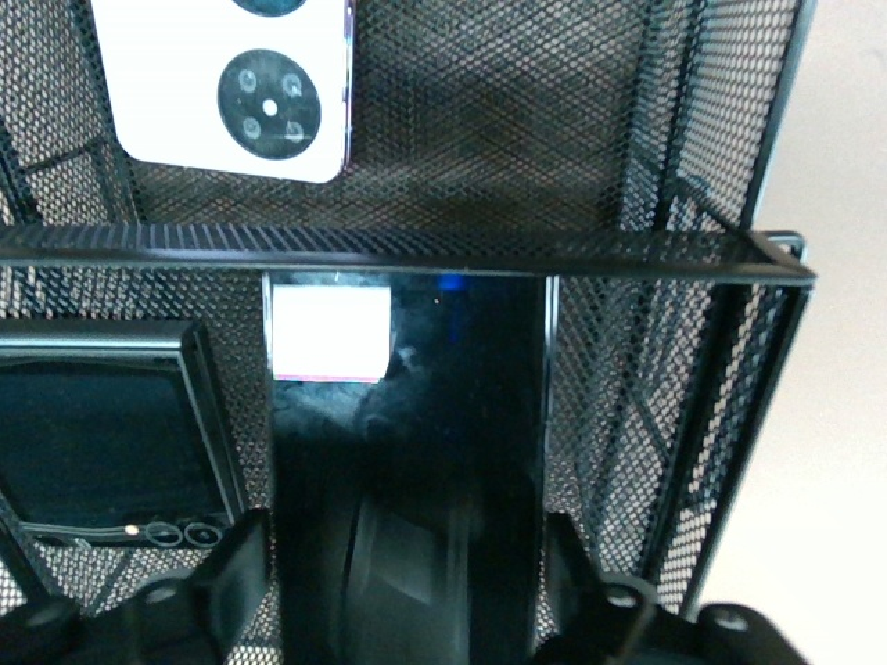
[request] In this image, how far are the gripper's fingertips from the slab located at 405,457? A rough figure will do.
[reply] about 3 cm
